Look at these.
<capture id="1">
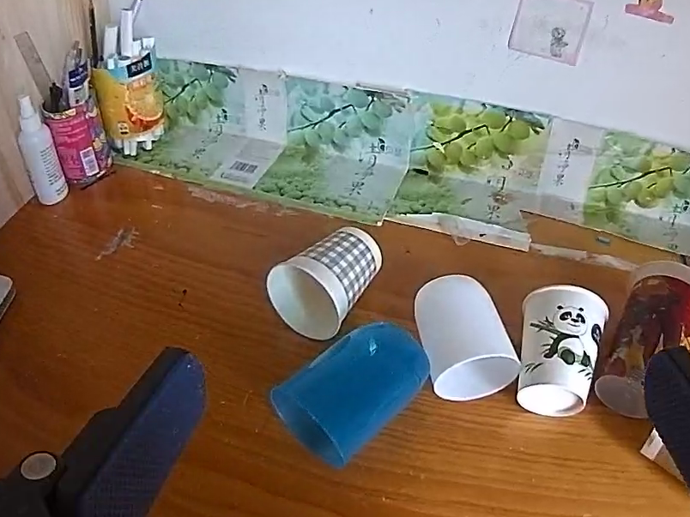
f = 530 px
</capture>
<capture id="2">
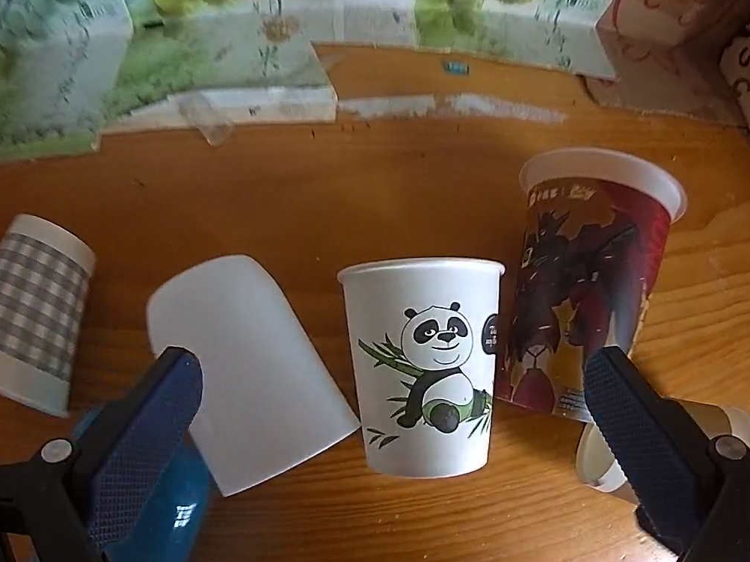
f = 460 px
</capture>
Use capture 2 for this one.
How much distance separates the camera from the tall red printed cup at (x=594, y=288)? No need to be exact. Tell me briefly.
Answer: Depth: 176 mm.
